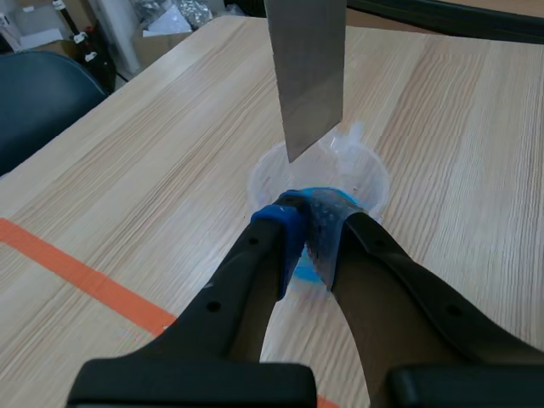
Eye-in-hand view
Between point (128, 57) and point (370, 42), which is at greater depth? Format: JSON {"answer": "point (128, 57)"}
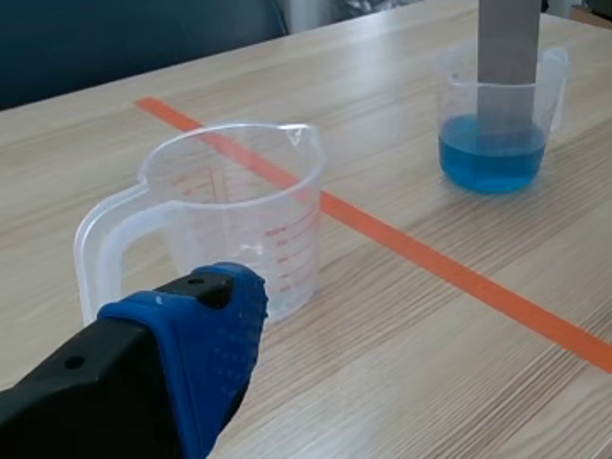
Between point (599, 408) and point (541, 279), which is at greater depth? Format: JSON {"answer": "point (541, 279)"}
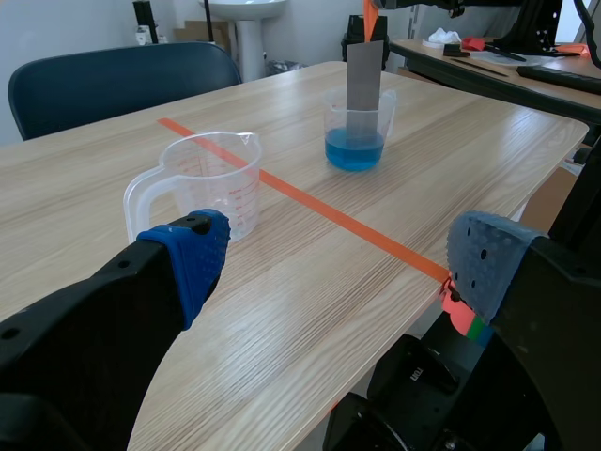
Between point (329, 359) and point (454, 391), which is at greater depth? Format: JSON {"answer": "point (454, 391)"}
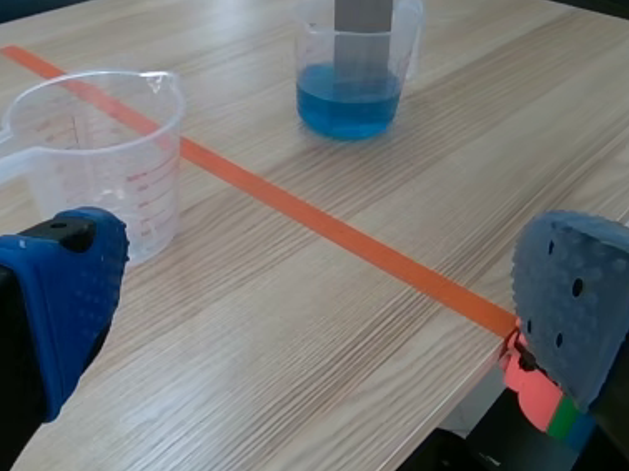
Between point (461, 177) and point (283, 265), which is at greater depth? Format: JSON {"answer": "point (461, 177)"}
